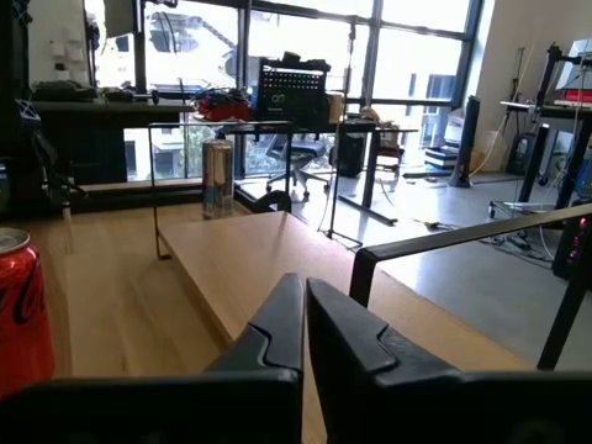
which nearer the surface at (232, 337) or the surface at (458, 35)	the surface at (232, 337)
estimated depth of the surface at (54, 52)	259 centimetres
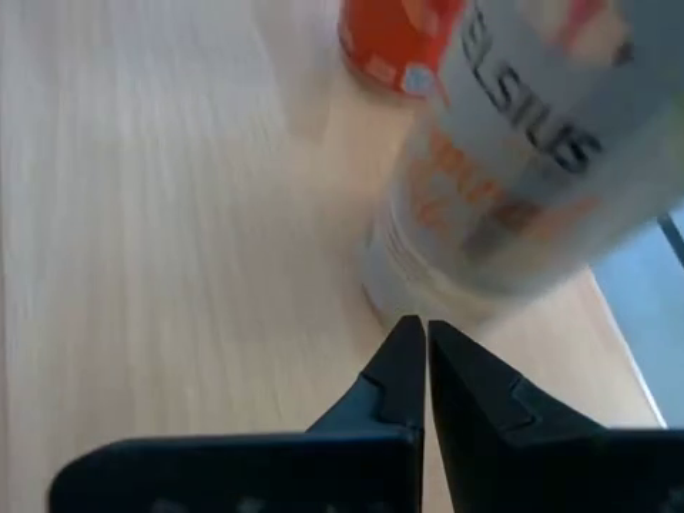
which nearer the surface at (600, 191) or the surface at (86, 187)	the surface at (600, 191)
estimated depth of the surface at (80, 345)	14 centimetres
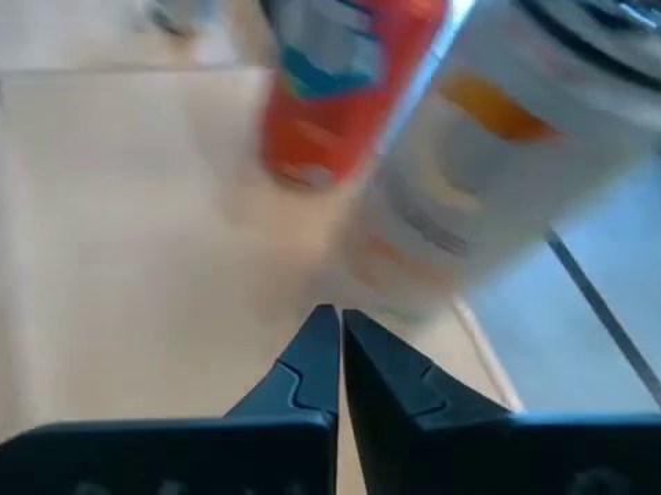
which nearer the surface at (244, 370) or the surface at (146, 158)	the surface at (244, 370)
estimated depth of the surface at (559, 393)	135 centimetres
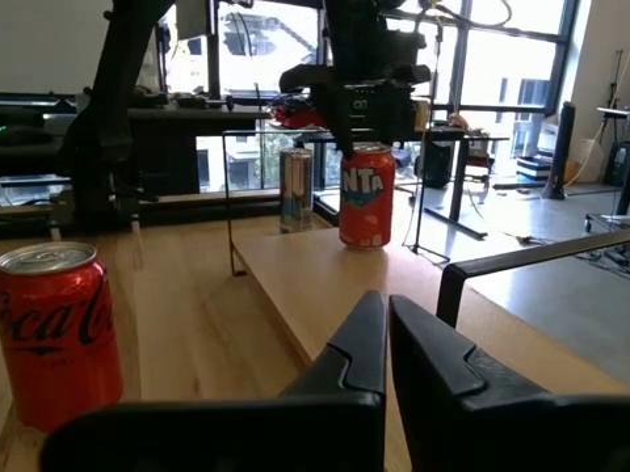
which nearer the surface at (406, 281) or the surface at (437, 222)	the surface at (406, 281)
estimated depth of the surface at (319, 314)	39 centimetres
